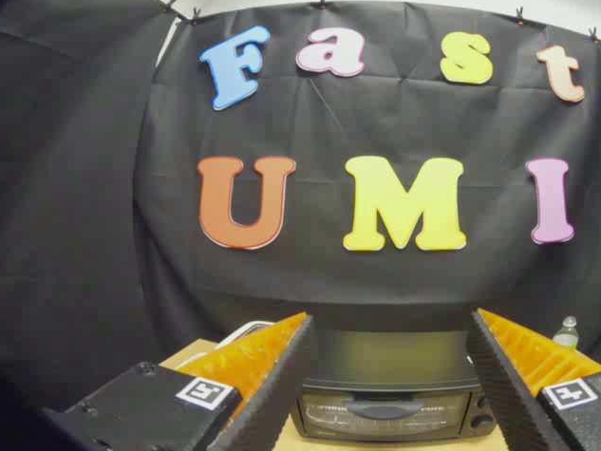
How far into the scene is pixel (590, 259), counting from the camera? roughly 618 millimetres
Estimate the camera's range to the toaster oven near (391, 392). roughly 347 millimetres
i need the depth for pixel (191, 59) roughly 940 millimetres
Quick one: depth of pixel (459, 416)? roughly 315 millimetres
